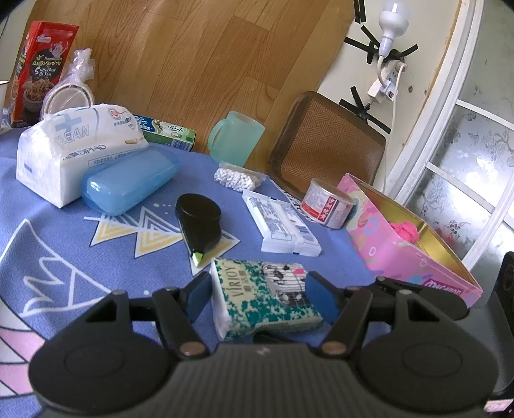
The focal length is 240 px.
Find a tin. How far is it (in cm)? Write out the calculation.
Pixel: (327, 207)
Opposite edges: (304, 194), (347, 216)
Size in the image = √((347 − 304)² + (216 − 194)²) = 48 px
True size ≈ 8.0 cm
Distance from the camera = focal length × true size / size in the image = 240 × 8.0 / 48 = 40.0 cm
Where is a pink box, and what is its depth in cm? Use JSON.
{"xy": [408, 247], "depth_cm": 26.6}
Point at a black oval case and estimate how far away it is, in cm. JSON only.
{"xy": [199, 221], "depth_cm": 21.4}
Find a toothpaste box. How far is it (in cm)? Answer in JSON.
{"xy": [167, 131], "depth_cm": 41.0}
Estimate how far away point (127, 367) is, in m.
0.05
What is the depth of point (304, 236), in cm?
27.6
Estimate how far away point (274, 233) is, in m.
0.25
